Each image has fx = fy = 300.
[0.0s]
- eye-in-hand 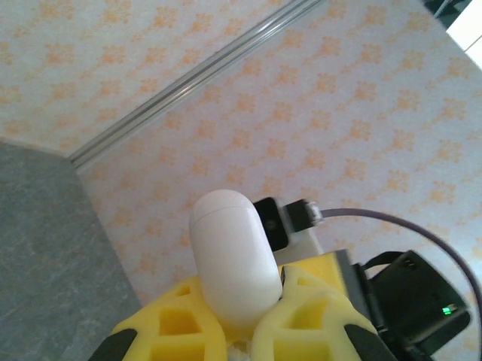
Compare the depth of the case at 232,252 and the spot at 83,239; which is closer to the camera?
the case at 232,252
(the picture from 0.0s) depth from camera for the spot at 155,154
77.6cm
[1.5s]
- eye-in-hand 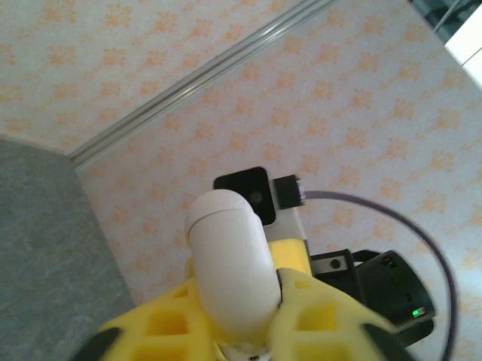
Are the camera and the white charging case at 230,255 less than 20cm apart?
yes
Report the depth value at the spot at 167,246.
75.6cm
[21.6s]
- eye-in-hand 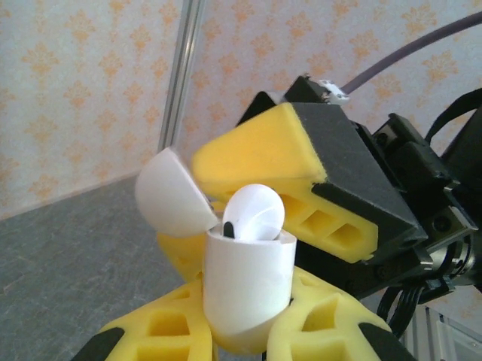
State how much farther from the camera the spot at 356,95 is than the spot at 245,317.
55.3cm
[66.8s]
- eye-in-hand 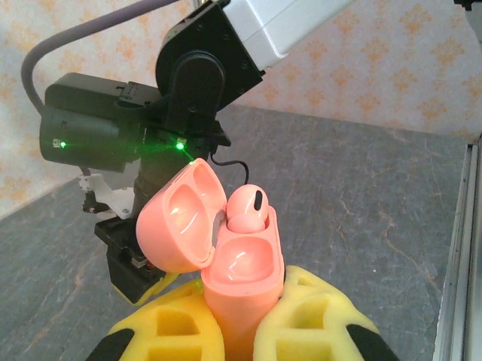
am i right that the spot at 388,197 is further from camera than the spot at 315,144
no
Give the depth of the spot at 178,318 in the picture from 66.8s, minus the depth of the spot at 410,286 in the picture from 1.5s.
-14.8cm
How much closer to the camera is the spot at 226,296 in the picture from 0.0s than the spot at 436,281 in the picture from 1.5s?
57.2cm
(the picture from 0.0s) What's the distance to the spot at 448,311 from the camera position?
21.3cm
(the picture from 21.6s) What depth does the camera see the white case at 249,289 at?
6.1cm
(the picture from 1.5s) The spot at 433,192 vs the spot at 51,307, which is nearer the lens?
the spot at 51,307
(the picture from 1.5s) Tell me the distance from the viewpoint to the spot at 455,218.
64.4cm
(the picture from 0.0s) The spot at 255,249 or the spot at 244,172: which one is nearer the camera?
the spot at 255,249
